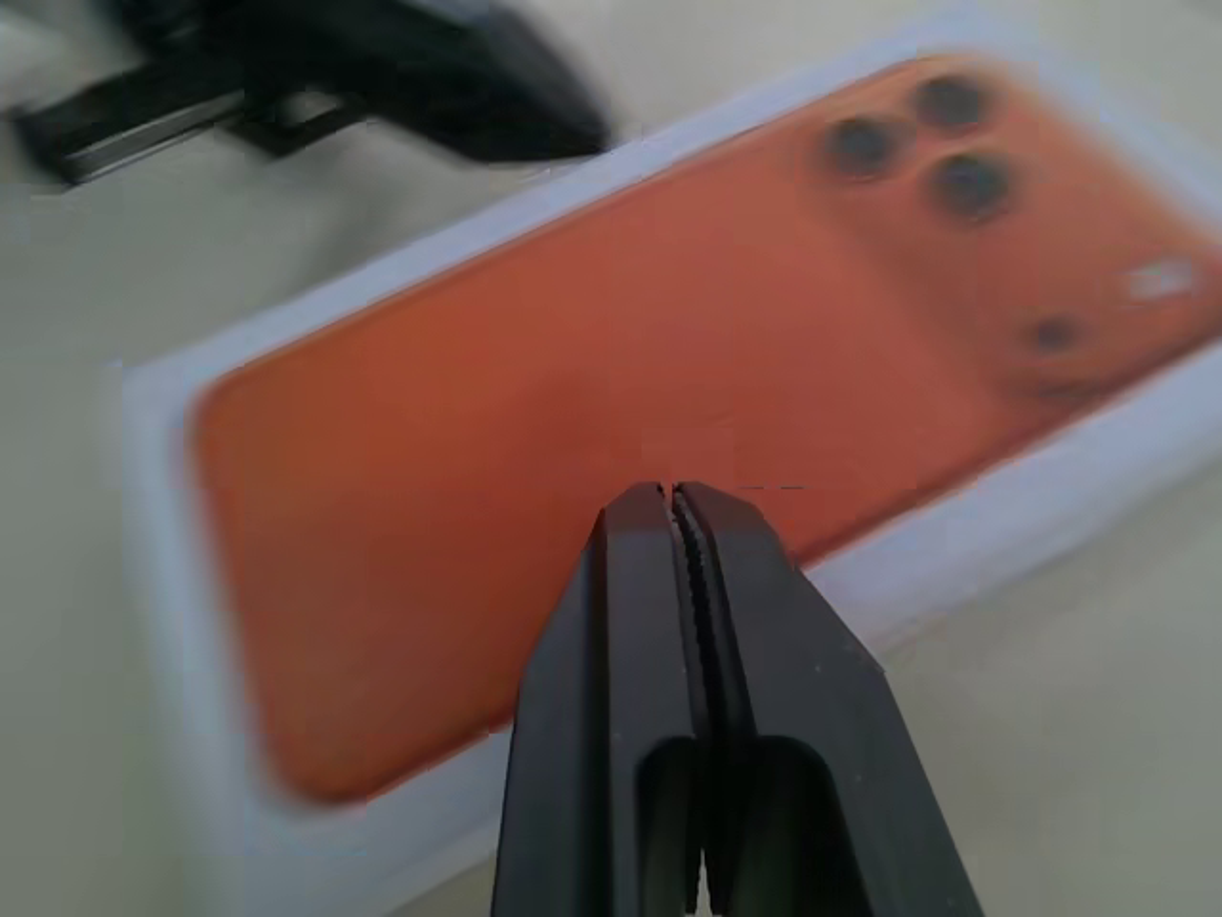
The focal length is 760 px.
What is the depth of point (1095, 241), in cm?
12.4
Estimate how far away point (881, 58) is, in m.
0.144
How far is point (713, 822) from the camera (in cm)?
6.4
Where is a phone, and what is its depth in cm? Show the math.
Position in the image: (825, 319)
Opposite edges: (234, 620), (1119, 161)
Size in pixels = sqrt((1119 - 234)**2 + (620 - 161)**2) = 997 px
Actual size ~ 16.3 cm
Distance = focal length * actual size / size in pixels = 760 * 16.3 / 997 = 12.4 cm
